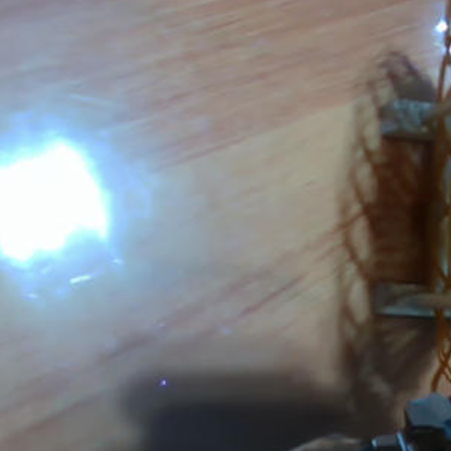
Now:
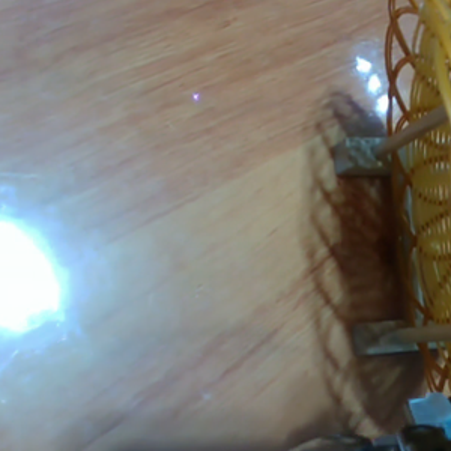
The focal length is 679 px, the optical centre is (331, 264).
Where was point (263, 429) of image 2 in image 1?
[276, 369]
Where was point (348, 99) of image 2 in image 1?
[404, 61]
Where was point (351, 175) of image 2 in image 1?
[395, 137]
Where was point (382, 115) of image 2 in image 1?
[435, 80]
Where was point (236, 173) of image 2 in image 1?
[282, 121]
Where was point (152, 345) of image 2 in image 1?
[181, 274]
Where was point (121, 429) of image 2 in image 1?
[143, 348]
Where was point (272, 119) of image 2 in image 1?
[325, 72]
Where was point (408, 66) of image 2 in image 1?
out of view
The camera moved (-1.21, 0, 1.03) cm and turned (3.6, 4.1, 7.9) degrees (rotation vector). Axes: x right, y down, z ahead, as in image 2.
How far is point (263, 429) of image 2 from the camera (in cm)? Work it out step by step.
Match in image 1: (276, 369)
Lens distortion: small
With the camera's turn undone = (276, 369) rotated by (-3.6, -4.1, -7.9) degrees = (244, 424)
Shift in x = 244 - 263 = -19 px
Pixels from centre = 244 - 331 = -87 px
Depth = (focal length · move right - pixels from centre · move ahead) / shift = (679 · (-1.21) - (-87) · 1.03) / (-19) = (-821.59 - (-89.61)) / (-19) = -731.98 / (-19) = 38.5 cm
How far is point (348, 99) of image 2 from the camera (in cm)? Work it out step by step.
Match in image 1: (404, 61)
Lens distortion: small
With the camera's turn undone = (404, 61) rotated by (-3.6, -4.1, -7.9) degrees = (329, 103)
Shift in x = 329 - 348 = -19 px
Pixels from centre = 329 - 331 = -2 px
Depth = (focal length · move right - pixels from centre · move ahead) / shift = (679 · (-1.21) - (-2) · 1.03) / (-19) = (-821.59 - (-2.06)) / (-19) = -819.53 / (-19) = 43.1 cm
